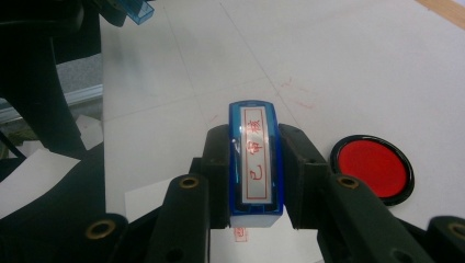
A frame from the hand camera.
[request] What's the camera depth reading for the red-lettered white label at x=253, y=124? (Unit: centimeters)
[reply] 9.3
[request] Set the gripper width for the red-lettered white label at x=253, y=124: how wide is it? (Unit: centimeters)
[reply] 1.0
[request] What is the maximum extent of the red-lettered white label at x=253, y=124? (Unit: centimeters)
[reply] 3.7
